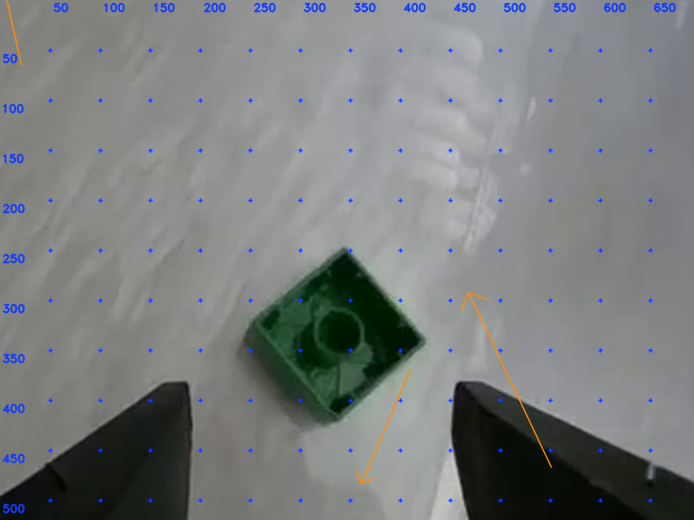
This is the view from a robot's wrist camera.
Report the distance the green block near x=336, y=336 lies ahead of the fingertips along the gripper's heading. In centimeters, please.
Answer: 6.4 centimeters
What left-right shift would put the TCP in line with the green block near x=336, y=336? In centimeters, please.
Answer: Right: 1.1 centimeters
